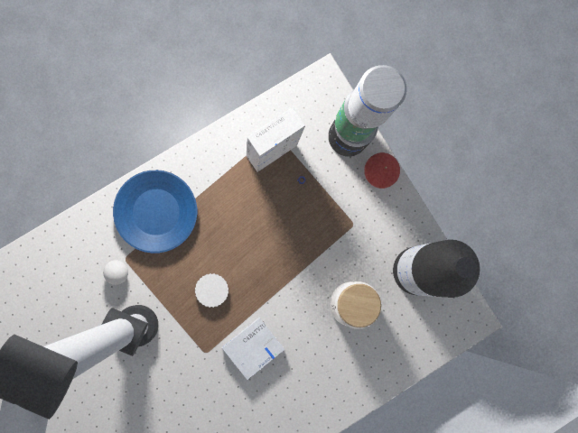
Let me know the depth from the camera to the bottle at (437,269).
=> 3.8 ft
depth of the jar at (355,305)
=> 4.3 ft
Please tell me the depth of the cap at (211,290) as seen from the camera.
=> 4.5 ft
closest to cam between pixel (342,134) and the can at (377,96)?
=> the can at (377,96)
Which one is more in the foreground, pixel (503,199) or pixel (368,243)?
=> pixel (368,243)
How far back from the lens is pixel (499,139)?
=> 7.8 ft
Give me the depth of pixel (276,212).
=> 4.6 ft
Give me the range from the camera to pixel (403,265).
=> 4.4 ft
